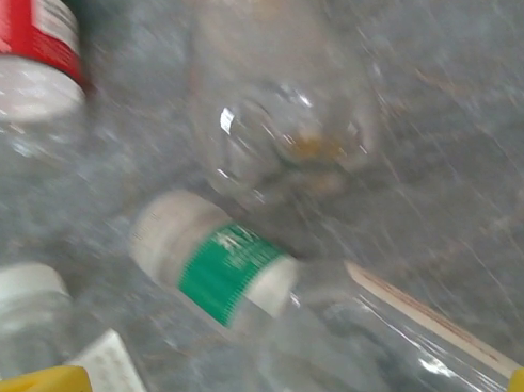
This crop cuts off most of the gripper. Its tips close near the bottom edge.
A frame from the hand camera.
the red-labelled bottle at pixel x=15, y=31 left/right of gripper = left
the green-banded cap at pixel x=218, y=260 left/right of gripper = left
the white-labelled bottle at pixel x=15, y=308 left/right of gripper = left
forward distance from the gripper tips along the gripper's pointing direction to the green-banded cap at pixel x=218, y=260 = 0.063 m
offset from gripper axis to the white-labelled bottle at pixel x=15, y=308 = left by 0.130 m, down by 0.043 m
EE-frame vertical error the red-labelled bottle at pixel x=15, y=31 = up by 0.072 m
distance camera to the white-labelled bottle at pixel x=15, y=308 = 0.190 m
